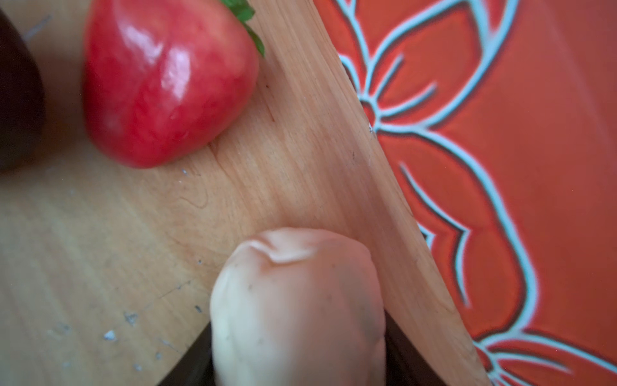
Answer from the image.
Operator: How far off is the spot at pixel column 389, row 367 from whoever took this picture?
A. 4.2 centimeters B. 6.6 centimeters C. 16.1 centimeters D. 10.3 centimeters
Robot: B
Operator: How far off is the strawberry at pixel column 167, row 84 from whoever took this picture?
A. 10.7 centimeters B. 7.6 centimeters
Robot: B
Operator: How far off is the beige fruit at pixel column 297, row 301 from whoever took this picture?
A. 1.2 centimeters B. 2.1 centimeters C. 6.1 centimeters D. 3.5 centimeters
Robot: C
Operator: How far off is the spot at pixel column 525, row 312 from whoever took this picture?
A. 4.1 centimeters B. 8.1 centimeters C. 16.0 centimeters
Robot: C
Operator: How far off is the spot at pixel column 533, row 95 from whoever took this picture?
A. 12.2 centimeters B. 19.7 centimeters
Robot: A
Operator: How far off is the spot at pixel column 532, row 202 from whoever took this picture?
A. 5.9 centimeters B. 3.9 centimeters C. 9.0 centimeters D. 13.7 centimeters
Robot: D
